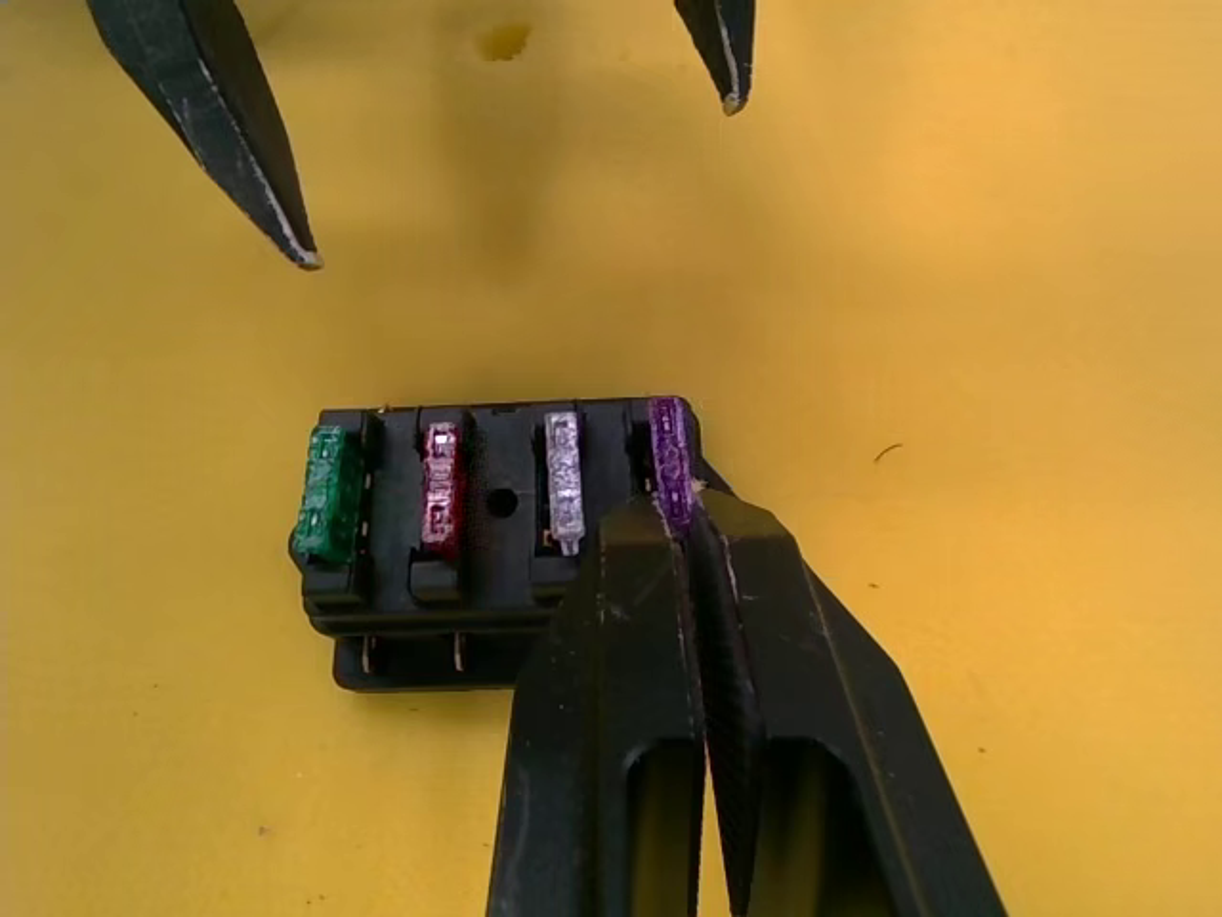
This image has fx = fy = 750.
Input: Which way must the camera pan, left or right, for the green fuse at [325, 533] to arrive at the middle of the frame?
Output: left
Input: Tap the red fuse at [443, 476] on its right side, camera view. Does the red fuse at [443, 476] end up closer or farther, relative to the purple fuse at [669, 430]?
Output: farther
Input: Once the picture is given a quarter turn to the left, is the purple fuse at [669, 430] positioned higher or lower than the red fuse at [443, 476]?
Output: higher
